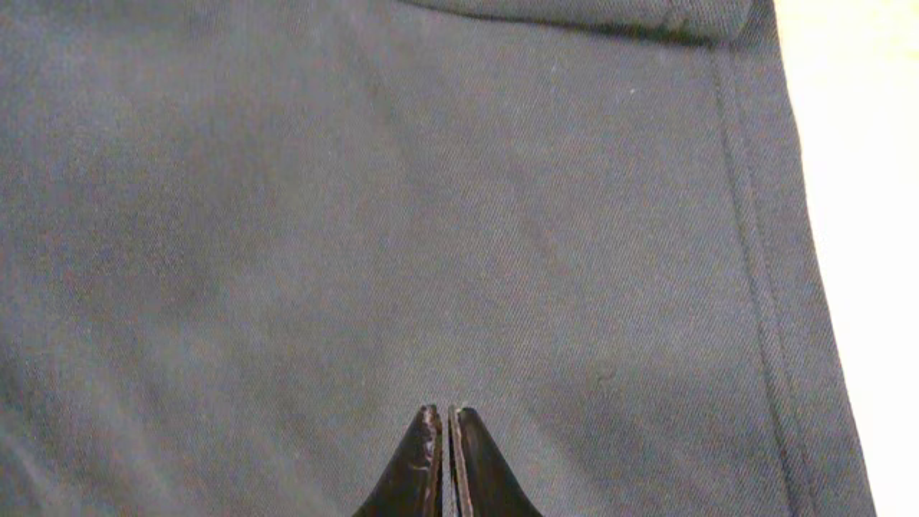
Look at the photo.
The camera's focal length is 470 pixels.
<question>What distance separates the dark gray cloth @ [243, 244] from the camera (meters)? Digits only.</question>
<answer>0.153</answer>
